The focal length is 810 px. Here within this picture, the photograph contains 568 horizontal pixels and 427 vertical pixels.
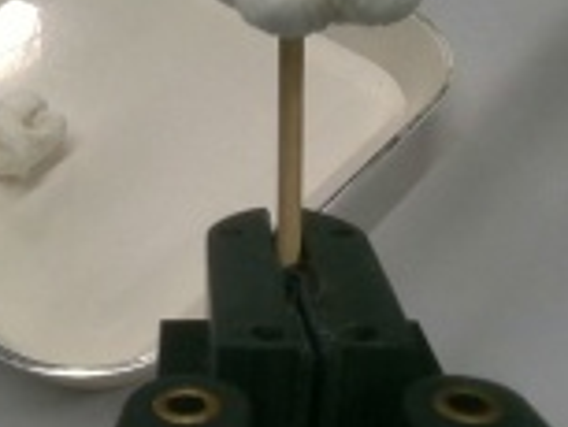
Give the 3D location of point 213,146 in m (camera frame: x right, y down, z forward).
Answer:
(-0.019, -0.017, 0.211)

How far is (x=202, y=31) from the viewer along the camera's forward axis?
24.3 centimetres

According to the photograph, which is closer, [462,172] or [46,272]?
[46,272]

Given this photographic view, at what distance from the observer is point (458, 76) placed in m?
0.25

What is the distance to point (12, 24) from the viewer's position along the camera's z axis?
235mm

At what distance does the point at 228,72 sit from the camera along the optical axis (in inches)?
9.15

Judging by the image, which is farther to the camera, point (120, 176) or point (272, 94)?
point (272, 94)

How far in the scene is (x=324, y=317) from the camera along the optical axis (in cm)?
8.3

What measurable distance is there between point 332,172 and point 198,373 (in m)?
0.13

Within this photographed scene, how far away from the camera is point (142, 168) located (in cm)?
20.3

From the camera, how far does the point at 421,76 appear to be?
22.8 cm

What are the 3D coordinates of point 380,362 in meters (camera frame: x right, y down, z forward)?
(0.009, 0.014, 0.078)

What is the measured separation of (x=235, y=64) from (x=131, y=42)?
0.03 metres

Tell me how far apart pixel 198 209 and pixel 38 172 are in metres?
0.04

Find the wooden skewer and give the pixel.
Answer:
(291, 135)

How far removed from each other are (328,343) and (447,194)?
5.51 inches

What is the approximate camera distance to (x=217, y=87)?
0.23 metres

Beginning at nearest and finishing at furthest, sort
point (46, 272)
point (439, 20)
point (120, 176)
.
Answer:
point (46, 272) < point (120, 176) < point (439, 20)
